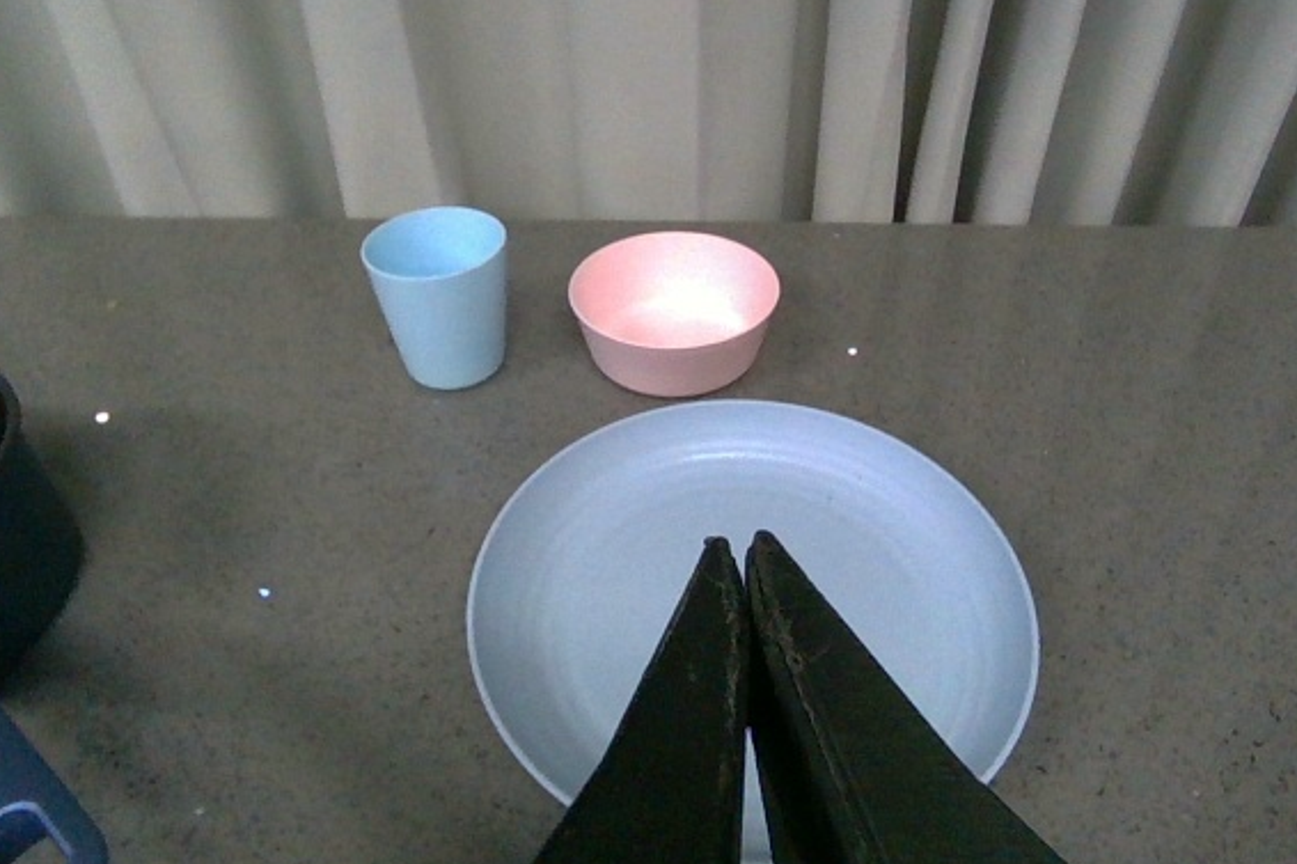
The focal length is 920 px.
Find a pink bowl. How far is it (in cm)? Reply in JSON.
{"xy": [672, 308], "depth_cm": 57.1}
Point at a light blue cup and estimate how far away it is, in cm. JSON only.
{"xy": [413, 253], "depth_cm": 51.8}
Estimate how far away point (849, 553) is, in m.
0.409
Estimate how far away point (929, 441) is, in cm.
48.3
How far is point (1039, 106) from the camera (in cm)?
61.9
